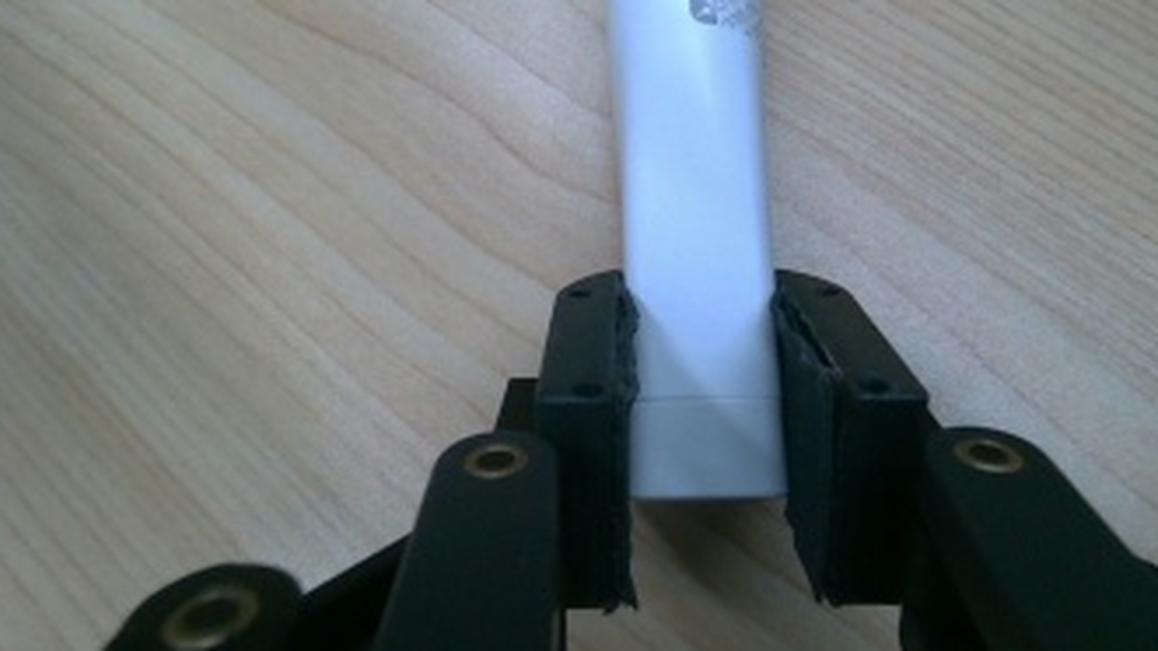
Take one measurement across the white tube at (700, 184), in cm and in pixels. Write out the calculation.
Physical size ≈ 1.5 cm
Opposite edges: (623, 188), (763, 182)
Size in pixels = √((763 - 623)² + (188 - 182)²) = 140 px
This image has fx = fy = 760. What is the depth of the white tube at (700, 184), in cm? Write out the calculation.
Depth = focal length × physical size / size in pixels = 760 × 1.5 / 140 = 8.1 cm
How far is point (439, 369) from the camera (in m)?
0.114
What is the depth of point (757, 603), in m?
0.104
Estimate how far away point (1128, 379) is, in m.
0.114
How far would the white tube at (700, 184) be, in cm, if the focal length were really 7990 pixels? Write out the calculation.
Depth = focal length × physical size / size in pixels = 7990 × 1.5 / 140 = 85.6 cm
